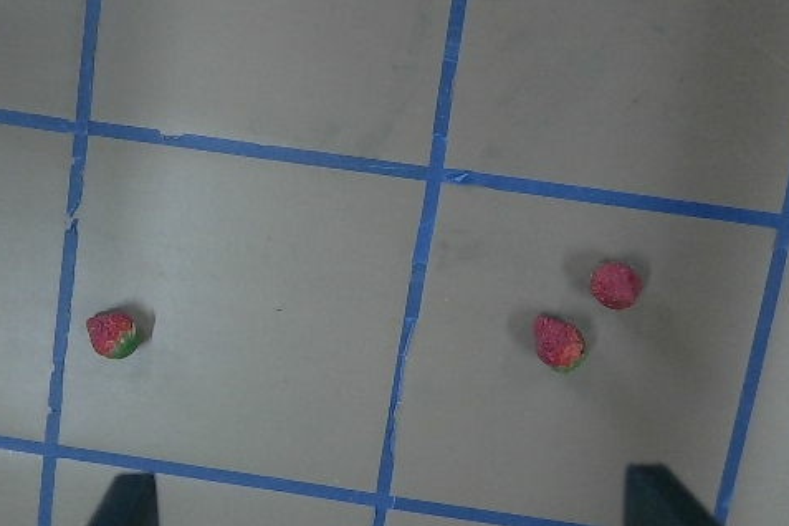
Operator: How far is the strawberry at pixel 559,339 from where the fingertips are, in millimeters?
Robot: It's 370 mm.
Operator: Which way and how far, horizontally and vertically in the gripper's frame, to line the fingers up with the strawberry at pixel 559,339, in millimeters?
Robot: It's 136 mm right and 62 mm down.
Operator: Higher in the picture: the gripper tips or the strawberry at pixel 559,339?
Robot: The strawberry at pixel 559,339 is higher in the picture.
